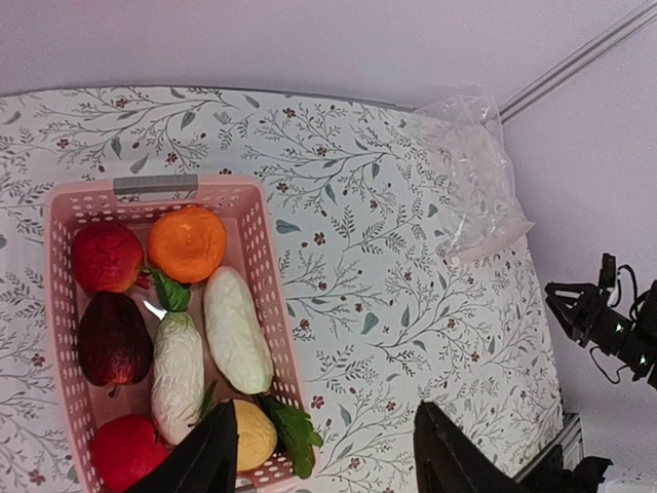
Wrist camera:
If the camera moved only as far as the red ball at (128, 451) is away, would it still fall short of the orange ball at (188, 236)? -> Yes.
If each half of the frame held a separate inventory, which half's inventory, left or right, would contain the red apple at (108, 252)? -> Left.
